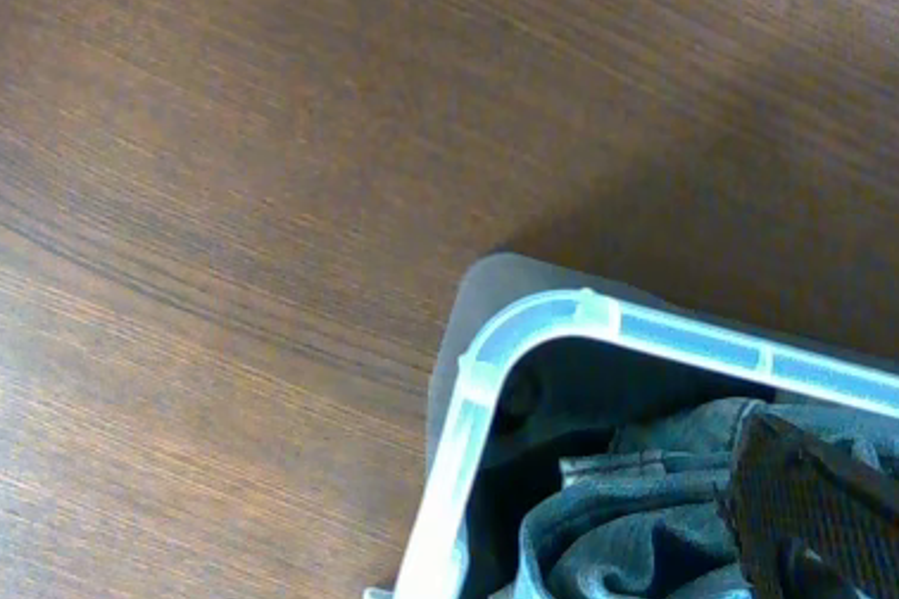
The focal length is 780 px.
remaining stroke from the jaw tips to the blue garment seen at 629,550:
6.8 centimetres
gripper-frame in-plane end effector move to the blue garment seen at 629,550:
right by 7.0 centimetres / down by 10.1 centimetres
